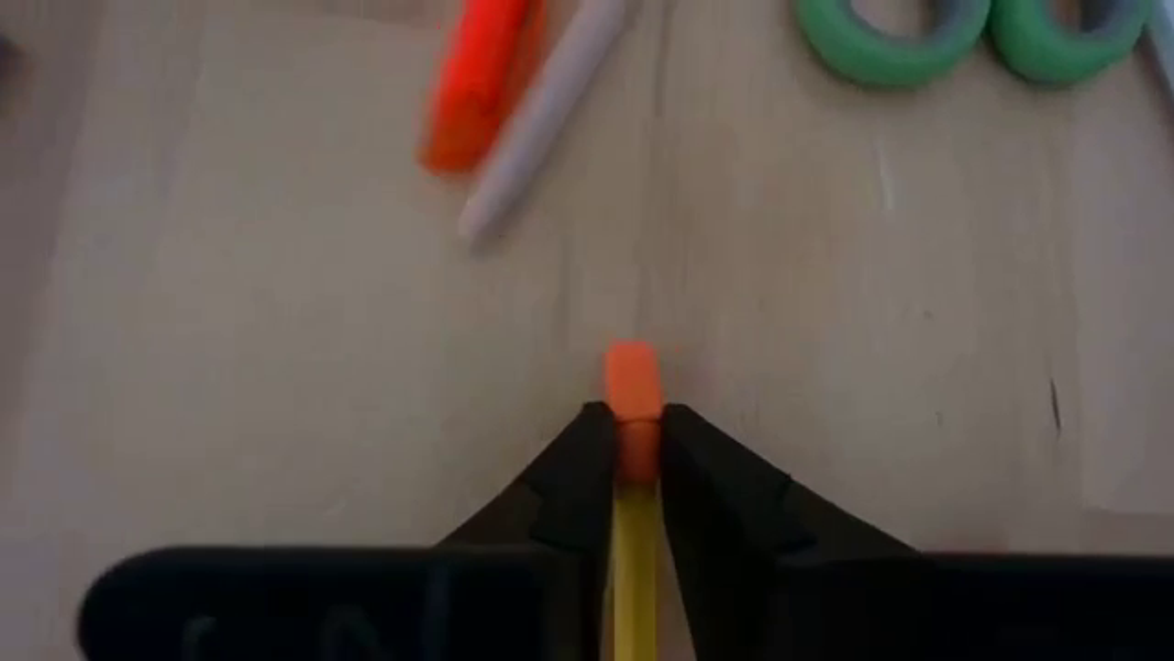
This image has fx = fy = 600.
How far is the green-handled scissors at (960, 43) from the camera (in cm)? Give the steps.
Real size: about 7.2 cm
Edges: (809, 43), (1134, 43)
Apparent size = 1134 - 809 = 325 px
Distance = focal length * real size / apparent size = 600 * 7.2 / 325 = 13.3 cm
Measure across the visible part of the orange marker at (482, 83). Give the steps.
Real size: about 1.8 cm
Edges: (439, 68), (520, 97)
Apparent size = sqrt((520 - 439)^2 + (97 - 68)^2) = 86 px
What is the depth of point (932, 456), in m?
0.119
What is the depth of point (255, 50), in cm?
12.5
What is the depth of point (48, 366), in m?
0.112
